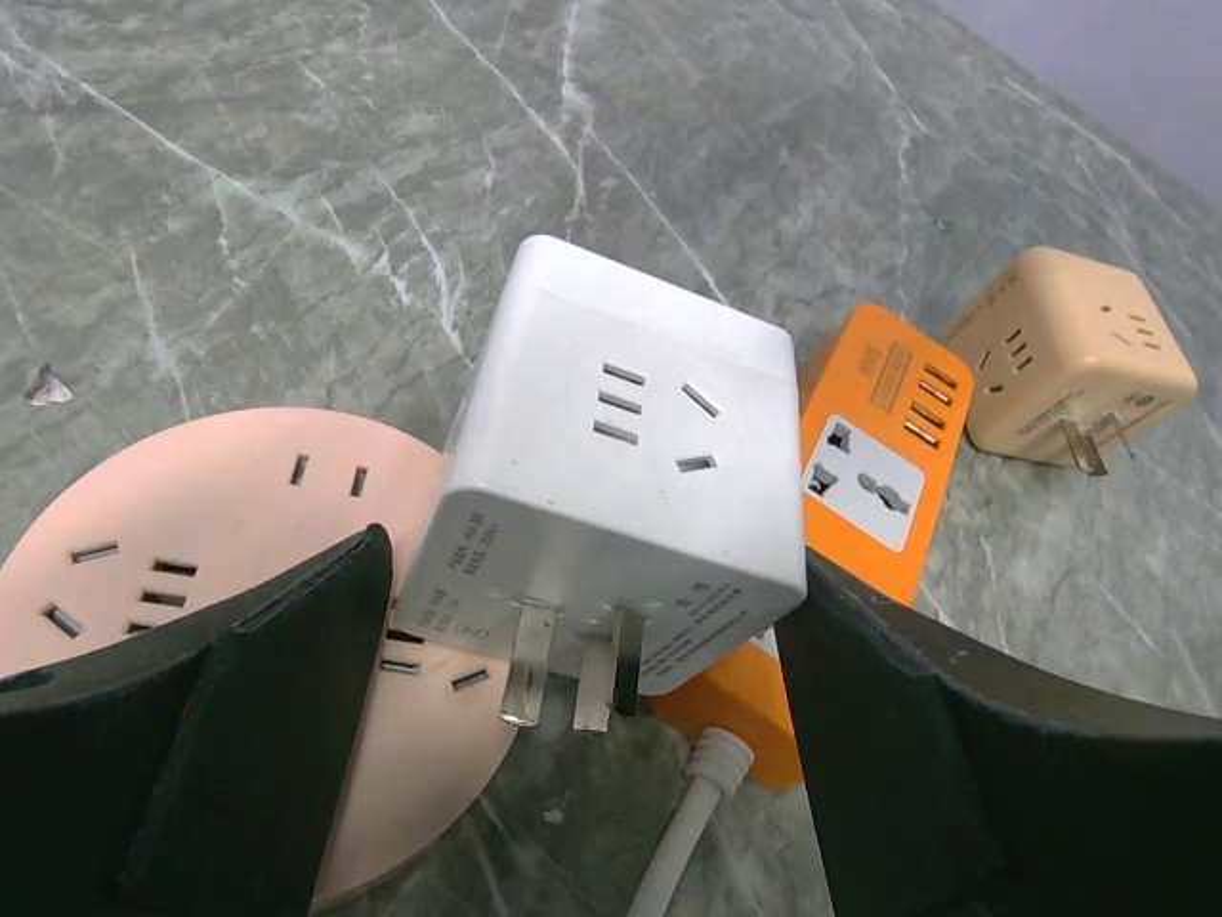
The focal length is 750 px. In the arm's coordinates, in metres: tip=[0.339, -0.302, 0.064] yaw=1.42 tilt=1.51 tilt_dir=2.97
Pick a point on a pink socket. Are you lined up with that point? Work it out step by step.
Pink socket: at (172, 554)
Spot straight below the gripper: (578, 552)
Error right in the image ≈ -0.076 m
Error up in the image ≈ -0.004 m
Image right, in the arm's axes = (cos(yaw), sin(yaw)) = (cos(1.42), sin(1.42)) = (0.150, 0.989)
Image up, in the arm's axes = (-sin(yaw), cos(yaw)) = (-0.989, 0.150)
Move = error right * image right + error up * image up = -0.076 * (0.150, 0.989) + (-0.004) * (-0.989, 0.150) = (-0.007, -0.076) m
Target = tip + move = (0.339, -0.302) + (-0.007, -0.076) = (0.332, -0.378) m
Distance to move = sqrt((-0.007)^2 + (-0.076)^2) = 0.076 m
Lined up (within 0.02 m)? 0.076 >= 0.02, so no
